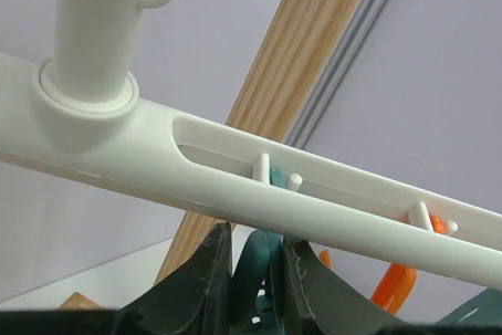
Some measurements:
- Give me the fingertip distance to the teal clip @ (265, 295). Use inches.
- 1.0 in
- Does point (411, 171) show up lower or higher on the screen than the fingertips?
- higher
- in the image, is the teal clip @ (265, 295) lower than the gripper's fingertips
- yes
